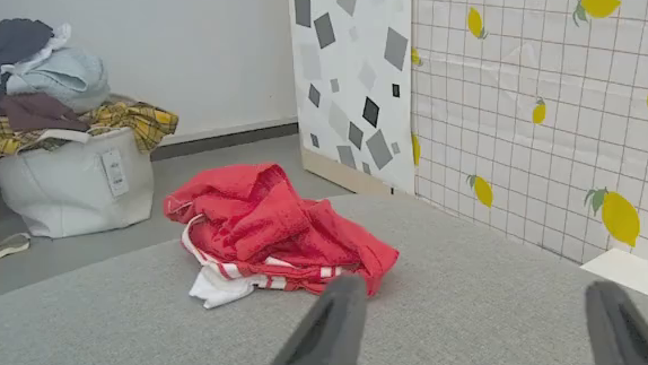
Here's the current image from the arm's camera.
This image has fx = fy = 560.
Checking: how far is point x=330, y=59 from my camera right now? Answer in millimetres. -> 1602
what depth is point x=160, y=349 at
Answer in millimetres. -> 404
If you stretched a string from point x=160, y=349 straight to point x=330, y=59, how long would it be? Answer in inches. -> 51
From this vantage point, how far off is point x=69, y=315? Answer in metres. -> 0.47
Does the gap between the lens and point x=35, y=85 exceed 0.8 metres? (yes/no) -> yes
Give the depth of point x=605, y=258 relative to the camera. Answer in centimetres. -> 90
